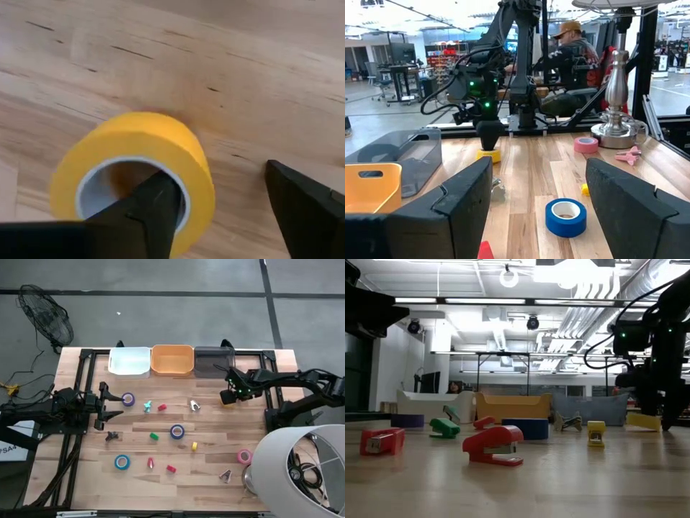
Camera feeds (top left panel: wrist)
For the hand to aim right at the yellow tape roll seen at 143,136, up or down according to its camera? up
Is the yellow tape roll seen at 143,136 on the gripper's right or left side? left
